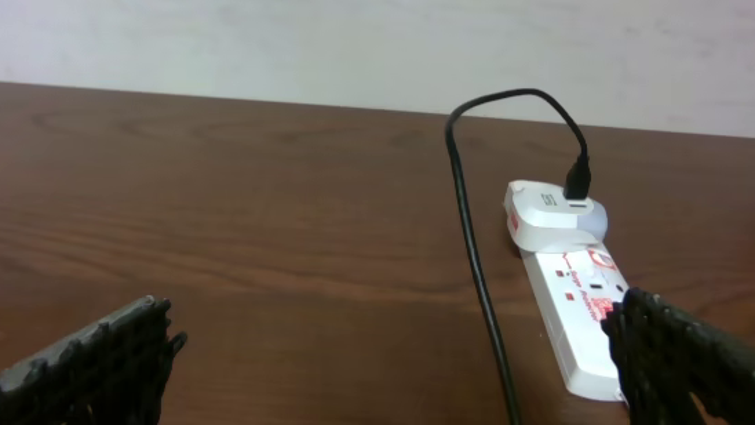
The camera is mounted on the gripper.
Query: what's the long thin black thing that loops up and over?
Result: a black cable
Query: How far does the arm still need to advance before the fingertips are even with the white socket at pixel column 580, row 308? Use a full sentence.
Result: Measured along the approach axis, the fingertips are short of the white socket at pixel column 580, row 308 by 15.1 centimeters.
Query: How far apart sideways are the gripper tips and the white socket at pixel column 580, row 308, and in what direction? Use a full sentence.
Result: With respect to the gripper tips, the lateral displacement of the white socket at pixel column 580, row 308 is 12.6 centimeters to the right.
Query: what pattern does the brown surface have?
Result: dark wood grain
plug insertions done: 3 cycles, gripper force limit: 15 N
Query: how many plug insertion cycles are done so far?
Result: 3 plug insertion cycles are done so far.
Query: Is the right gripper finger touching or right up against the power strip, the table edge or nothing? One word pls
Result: Strip
